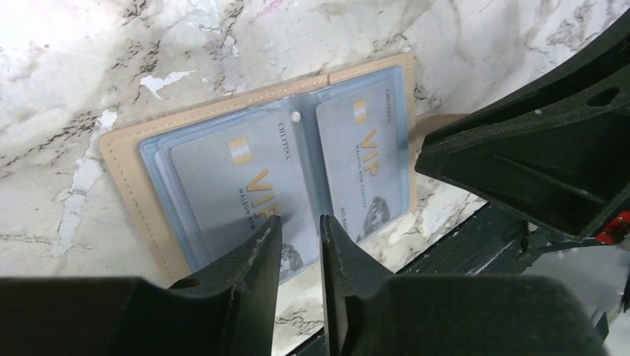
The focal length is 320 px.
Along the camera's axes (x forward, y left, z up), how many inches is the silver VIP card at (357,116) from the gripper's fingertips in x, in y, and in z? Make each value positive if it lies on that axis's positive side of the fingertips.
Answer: (1.0, -1.1, 2.1)
